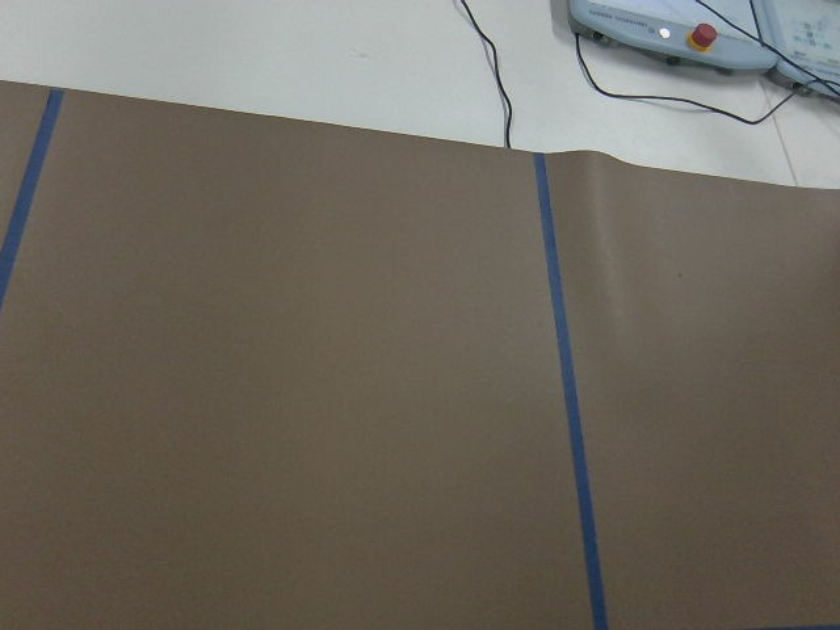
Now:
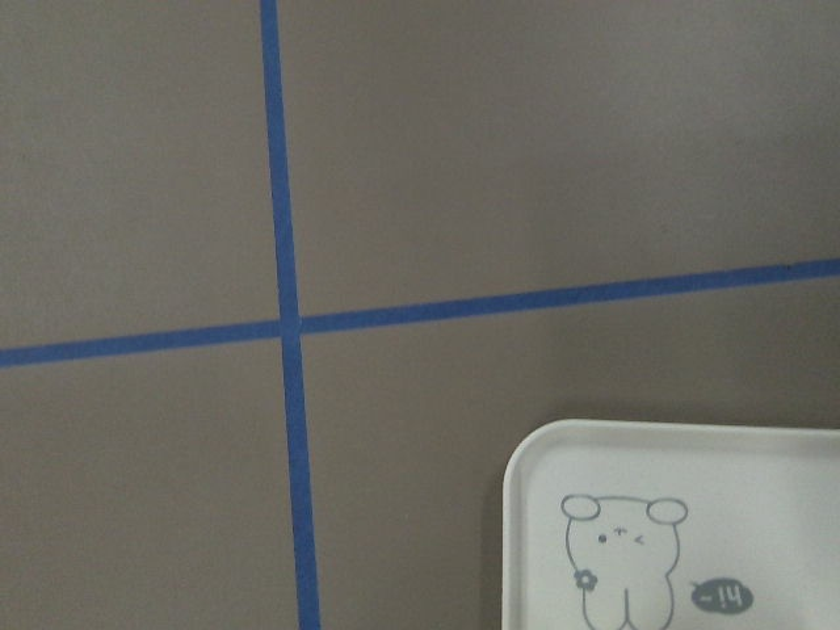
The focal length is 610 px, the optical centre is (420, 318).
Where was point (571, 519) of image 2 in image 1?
out of view
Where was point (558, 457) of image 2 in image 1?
out of view
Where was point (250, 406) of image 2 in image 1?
out of view
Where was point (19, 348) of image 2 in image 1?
out of view
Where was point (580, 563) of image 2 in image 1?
out of view
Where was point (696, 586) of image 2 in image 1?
out of view
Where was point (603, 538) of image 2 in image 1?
out of view
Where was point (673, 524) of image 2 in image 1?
out of view
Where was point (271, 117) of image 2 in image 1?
out of view
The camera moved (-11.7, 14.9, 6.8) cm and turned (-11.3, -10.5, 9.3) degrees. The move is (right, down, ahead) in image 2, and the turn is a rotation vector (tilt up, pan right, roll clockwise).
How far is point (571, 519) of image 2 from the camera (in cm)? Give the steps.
In image 1: out of view, so can't triangulate
Estimated depth ≈ 29.3 cm
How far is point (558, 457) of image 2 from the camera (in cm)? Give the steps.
In image 1: out of view, so can't triangulate
Estimated depth ≈ 30.0 cm
